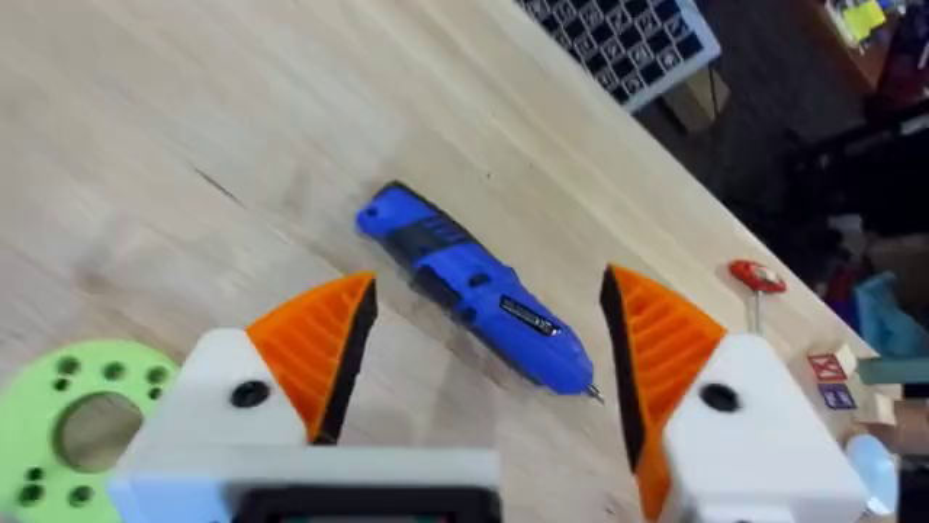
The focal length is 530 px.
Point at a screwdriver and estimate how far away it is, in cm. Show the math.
Location: (475, 288)
Opposite edges: (463, 325), (511, 267)
Apparent span = sqrt((511 - 463)^2 + (325 - 267)^2) = 75 px
True span: about 5.3 cm
Depth = focal length * true span / apparent span = 530 * 5.3 / 75 = 37.5 cm
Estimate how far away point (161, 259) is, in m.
0.307
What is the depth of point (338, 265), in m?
0.355
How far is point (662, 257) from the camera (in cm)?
50.4
